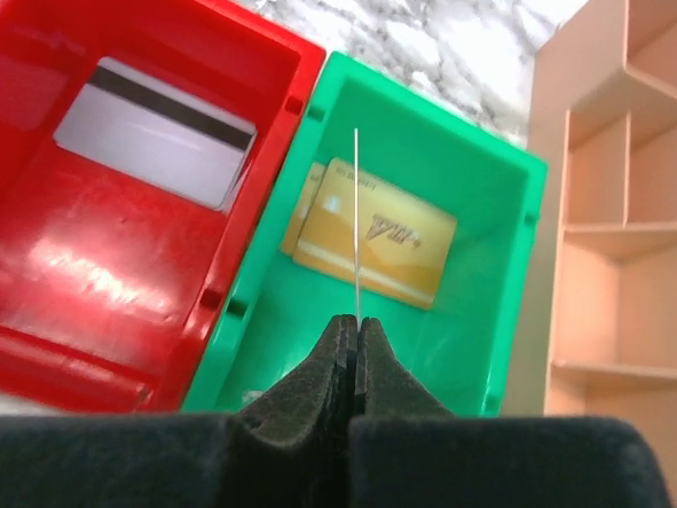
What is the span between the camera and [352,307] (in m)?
0.278

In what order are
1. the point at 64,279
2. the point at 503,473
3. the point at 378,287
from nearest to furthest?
the point at 503,473
the point at 64,279
the point at 378,287

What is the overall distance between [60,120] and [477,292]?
0.227 m

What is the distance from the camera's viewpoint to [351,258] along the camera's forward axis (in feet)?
0.918

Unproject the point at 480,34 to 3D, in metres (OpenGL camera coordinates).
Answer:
(0.104, 0.160, -0.357)

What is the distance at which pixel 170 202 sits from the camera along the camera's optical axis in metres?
0.265

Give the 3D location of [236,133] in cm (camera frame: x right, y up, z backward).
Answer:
(-5.6, 6.7, -28.2)

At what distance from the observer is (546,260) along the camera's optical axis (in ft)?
0.934

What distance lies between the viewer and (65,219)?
24.9cm

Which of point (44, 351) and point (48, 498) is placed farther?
point (44, 351)

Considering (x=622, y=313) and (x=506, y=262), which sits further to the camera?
(x=622, y=313)

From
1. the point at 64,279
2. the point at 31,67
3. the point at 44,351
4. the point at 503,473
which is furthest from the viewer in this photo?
the point at 64,279

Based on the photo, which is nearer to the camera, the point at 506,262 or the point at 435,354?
the point at 506,262

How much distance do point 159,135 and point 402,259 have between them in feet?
0.485

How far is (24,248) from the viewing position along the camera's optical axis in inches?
9.51

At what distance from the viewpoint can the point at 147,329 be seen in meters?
0.246

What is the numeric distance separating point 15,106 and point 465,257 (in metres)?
0.223

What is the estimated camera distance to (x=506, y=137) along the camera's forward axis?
0.341 meters

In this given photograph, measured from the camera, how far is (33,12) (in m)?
0.206

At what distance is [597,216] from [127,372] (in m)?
0.267

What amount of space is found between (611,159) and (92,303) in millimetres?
299

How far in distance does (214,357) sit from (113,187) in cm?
12.5

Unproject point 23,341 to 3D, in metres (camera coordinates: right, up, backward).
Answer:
(-0.120, -0.033, -0.198)
